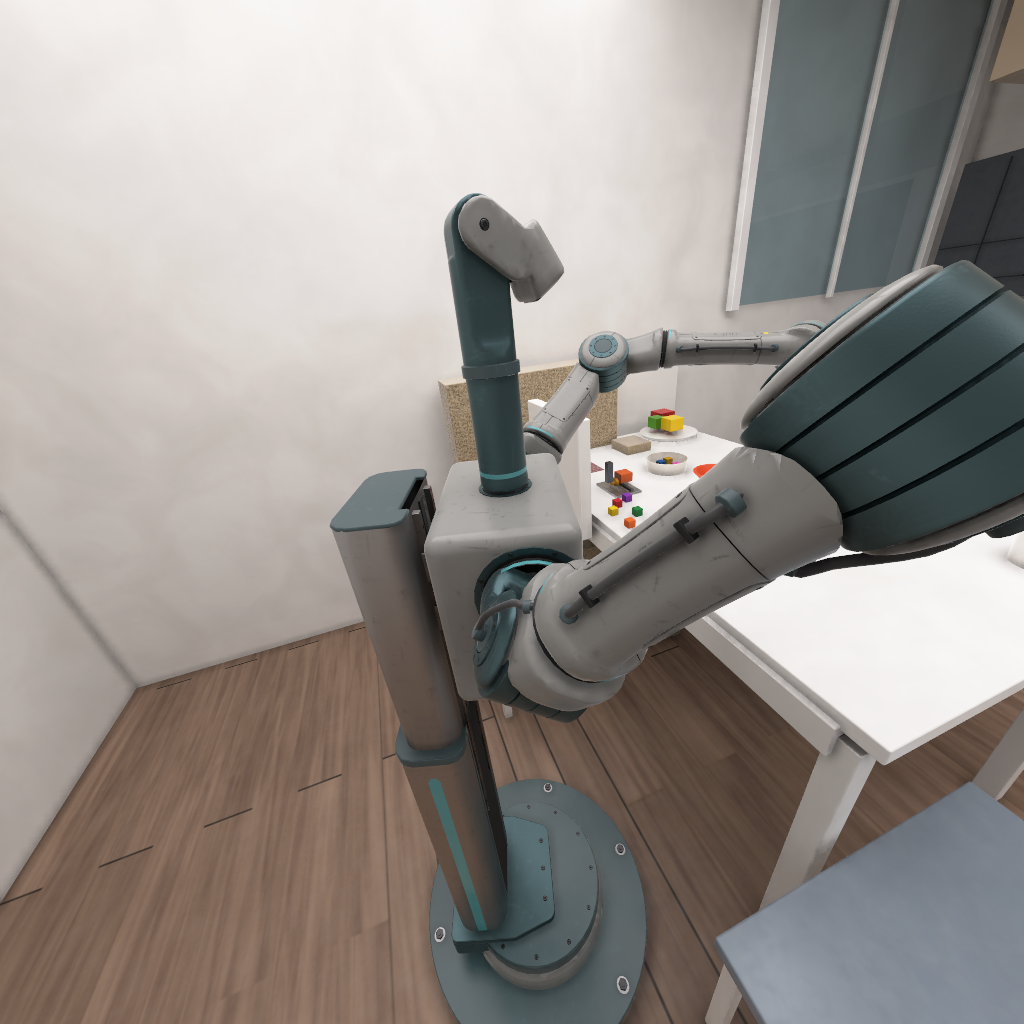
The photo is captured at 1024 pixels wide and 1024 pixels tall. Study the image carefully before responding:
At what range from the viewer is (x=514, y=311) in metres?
1.72

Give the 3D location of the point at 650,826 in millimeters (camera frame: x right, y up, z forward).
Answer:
(400, -908, 1145)

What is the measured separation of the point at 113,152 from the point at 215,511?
1168 millimetres

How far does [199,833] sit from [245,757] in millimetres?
240

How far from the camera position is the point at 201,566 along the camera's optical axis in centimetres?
171.9

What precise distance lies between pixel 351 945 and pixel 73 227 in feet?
7.15

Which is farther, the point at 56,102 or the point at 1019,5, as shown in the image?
the point at 1019,5

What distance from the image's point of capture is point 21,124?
1.11 m

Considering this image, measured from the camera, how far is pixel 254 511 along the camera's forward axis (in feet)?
5.58

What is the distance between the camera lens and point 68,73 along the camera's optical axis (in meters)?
1.10

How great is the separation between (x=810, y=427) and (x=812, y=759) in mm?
1611

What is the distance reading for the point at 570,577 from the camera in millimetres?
271

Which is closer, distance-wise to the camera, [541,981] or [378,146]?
[541,981]

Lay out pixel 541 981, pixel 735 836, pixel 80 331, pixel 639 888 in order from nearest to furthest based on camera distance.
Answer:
pixel 541 981
pixel 639 888
pixel 735 836
pixel 80 331

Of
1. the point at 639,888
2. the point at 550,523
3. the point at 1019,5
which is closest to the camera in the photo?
the point at 550,523

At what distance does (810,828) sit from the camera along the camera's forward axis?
722mm

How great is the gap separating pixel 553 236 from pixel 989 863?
2104 millimetres

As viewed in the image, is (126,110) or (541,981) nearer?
(541,981)

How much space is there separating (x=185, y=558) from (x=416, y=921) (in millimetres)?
1574

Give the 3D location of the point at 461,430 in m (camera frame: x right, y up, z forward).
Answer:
(-0.205, 0.331, 1.611)

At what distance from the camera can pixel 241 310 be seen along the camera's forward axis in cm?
142.2

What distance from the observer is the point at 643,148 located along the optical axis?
1.64m

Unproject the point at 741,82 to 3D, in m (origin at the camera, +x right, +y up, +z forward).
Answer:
(0.960, 1.797, 1.660)
